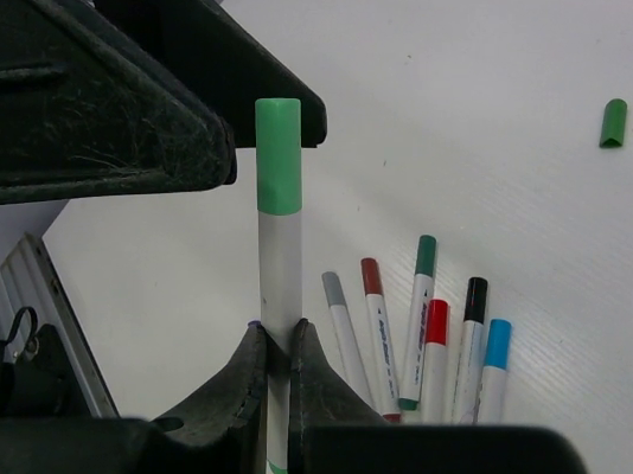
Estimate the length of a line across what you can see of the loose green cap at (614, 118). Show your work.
Real size ~ 3.2 cm
Edges: (610, 147), (617, 98)
Size in pixels = sqrt((617 - 610)**2 + (147 - 98)**2) = 49 px
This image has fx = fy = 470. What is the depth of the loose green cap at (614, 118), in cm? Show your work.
Depth = focal length * real size / size in pixels = 470 * 3.2 / 49 = 30.7 cm
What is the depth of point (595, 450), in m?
0.246
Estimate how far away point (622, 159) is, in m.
0.287
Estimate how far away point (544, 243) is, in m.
0.295
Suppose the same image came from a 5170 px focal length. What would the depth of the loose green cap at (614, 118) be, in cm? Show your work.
Depth = focal length * real size / size in pixels = 5170 * 3.2 / 49 = 337.6 cm
